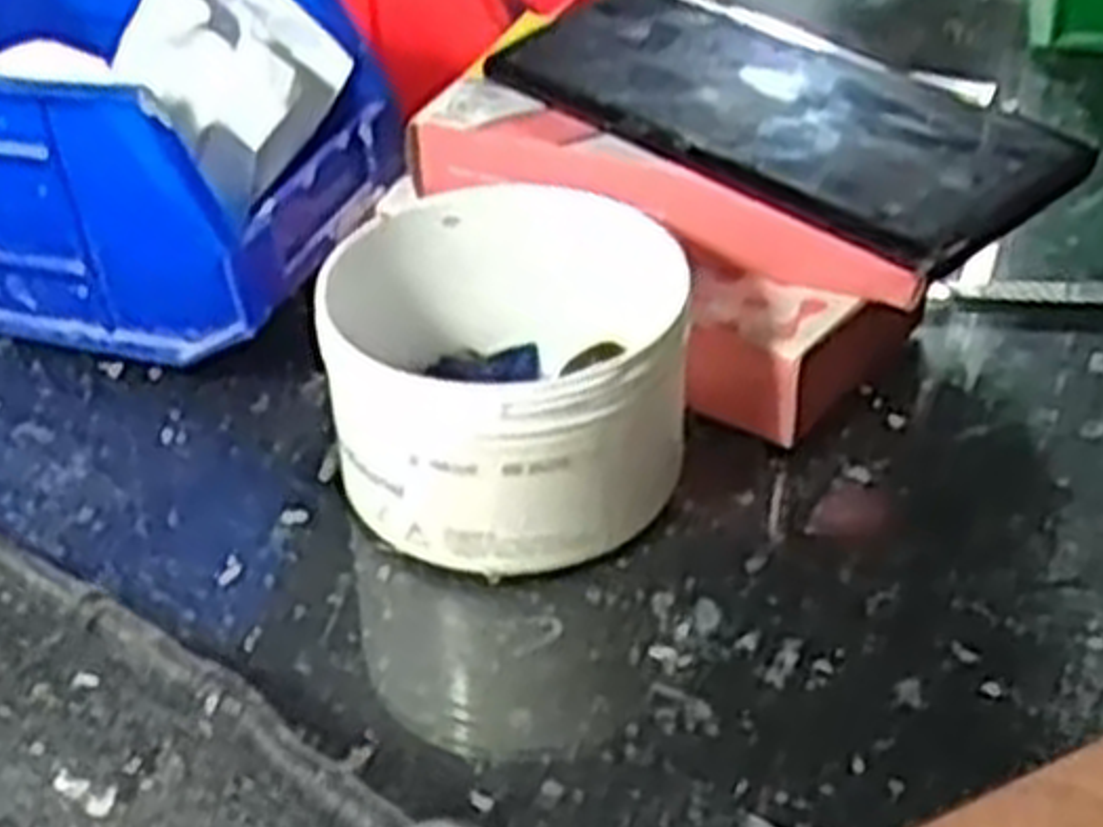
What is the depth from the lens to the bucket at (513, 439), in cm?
43.4
